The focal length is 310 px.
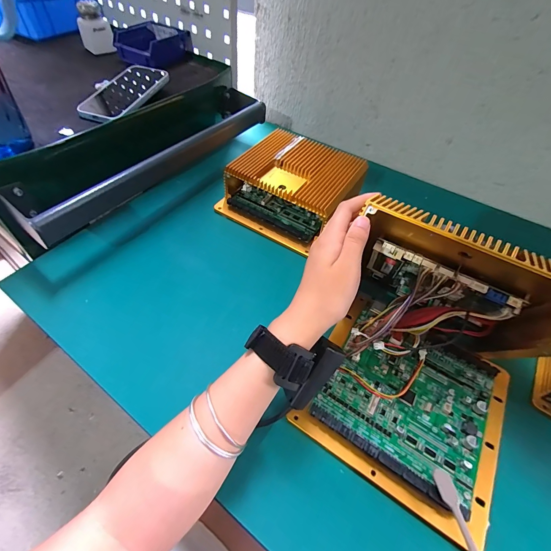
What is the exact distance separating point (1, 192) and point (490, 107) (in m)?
0.68

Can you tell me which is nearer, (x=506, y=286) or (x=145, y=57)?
(x=506, y=286)

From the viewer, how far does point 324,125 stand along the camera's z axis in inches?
25.05

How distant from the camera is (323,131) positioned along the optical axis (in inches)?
25.43

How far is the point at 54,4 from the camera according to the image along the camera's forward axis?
0.59m

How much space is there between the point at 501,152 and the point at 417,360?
0.38 meters

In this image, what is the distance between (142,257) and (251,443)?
0.929 feet

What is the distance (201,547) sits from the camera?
16.27 inches

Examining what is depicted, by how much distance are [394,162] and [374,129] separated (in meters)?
0.07

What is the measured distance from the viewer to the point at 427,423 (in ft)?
1.05

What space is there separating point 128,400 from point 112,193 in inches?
10.46

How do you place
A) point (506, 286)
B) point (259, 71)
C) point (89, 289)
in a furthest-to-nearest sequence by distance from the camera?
point (259, 71), point (89, 289), point (506, 286)

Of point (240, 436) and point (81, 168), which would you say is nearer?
point (240, 436)

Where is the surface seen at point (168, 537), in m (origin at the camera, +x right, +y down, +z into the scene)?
(-0.082, 0.198, 0.244)

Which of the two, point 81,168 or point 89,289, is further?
point 81,168

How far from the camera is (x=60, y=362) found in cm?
99.8

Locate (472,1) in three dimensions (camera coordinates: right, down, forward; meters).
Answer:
(0.262, -0.368, 0.403)

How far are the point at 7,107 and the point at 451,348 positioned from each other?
0.57m

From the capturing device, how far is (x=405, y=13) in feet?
1.47

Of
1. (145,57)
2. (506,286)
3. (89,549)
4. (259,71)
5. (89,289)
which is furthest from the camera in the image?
(259,71)

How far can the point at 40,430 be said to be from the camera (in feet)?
3.02

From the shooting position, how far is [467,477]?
0.29 meters

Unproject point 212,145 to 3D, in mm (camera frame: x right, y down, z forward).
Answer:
(-112, -232, 533)
